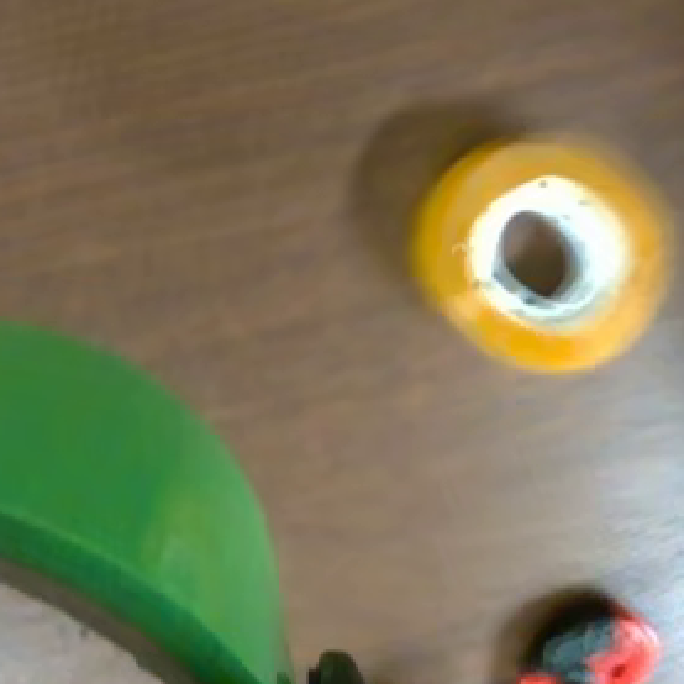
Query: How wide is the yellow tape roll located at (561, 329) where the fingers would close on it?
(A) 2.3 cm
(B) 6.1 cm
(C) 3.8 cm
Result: (B)
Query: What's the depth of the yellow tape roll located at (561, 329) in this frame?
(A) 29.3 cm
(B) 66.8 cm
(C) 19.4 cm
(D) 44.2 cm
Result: (C)
